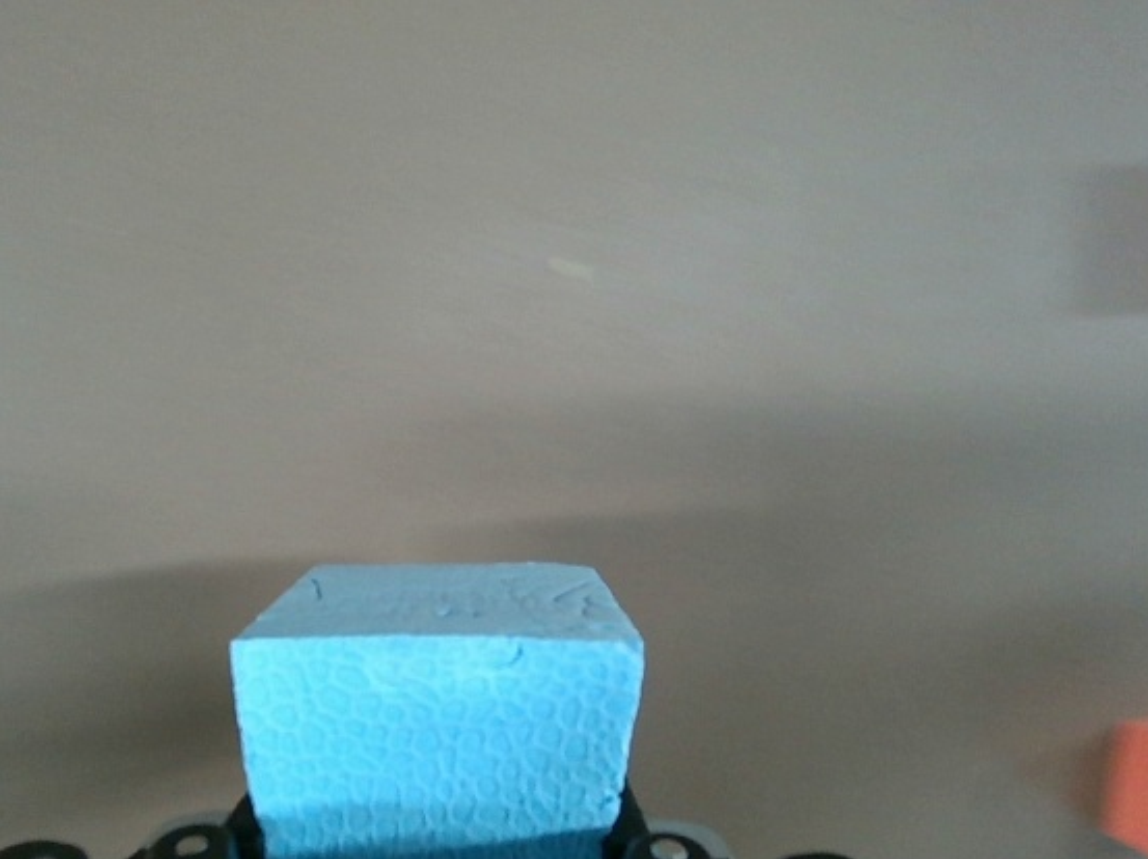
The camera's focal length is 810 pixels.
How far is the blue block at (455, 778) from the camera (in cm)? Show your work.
Actual span: about 5.7 cm
Opposite edges: (248, 778), (623, 778)
Span in the image = 623 - 248 = 375 px
Depth = focal length * actual span / span in the image = 810 * 5.7 / 375 = 12.3 cm
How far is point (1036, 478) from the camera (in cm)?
34.2
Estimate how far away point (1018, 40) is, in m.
0.31
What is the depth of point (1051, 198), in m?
0.33
